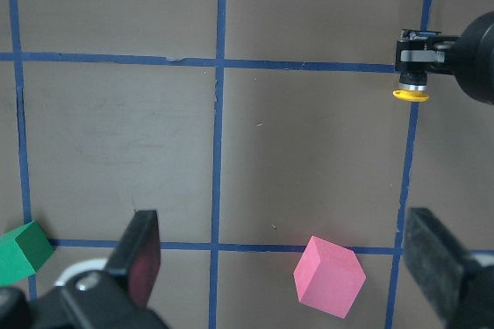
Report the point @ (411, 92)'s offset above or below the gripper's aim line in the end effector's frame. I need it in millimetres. up by 7
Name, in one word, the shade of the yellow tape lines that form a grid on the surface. Blue
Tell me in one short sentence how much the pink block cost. The photo can't show what the pink block cost.
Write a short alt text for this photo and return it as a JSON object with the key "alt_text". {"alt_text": "Wrist-camera view of a gray surface marked with a taped grid, with colored blocks and dark gripper parts in view."}
